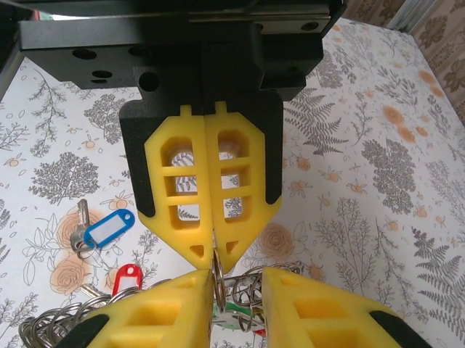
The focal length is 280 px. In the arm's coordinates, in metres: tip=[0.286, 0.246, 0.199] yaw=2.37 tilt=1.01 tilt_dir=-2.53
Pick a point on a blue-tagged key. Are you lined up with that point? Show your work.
Blue-tagged key: at (113, 225)
Going straight down, the gripper lands at: (178, 321)
Error right in the image ~ -0.069 m
Error up in the image ~ 0.082 m
Image right, in the arm's axes = (cos(yaw), sin(yaw)) = (cos(2.37), sin(2.37)) = (-0.717, 0.697)
Image up, in the arm's axes = (-sin(yaw), cos(yaw)) = (-0.697, -0.717)
Move = error right * image right + error up * image up = -0.069 * (-0.717, 0.697) + 0.082 * (-0.697, -0.717) = (-0.008, -0.107) m
New position = tip + move = (0.286, 0.246) + (-0.008, -0.107) = (0.278, 0.139) m
Length of the move = sqrt((-0.008)**2 + (-0.107)**2) = 0.107 m
Lined up (within 0.02 m)? 0.107 >= 0.02, so no
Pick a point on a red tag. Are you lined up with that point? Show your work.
Red tag: at (128, 278)
Going straight down, the gripper lands at: (178, 321)
Error right in the image ~ -0.047 m
Error up in the image ~ 0.034 m
Image right, in the arm's axes = (cos(yaw), sin(yaw)) = (cos(2.37), sin(2.37)) = (-0.717, 0.697)
Image up, in the arm's axes = (-sin(yaw), cos(yaw)) = (-0.697, -0.717)
Move = error right * image right + error up * image up = -0.047 * (-0.717, 0.697) + 0.034 * (-0.697, -0.717) = (0.010, -0.057) m
New position = tip + move = (0.286, 0.246) + (0.010, -0.057) = (0.296, 0.189) m
Length of the move = sqrt(0.010**2 + (-0.057)**2) = 0.058 m
Lined up (within 0.02 m)? 0.058 >= 0.02, so no
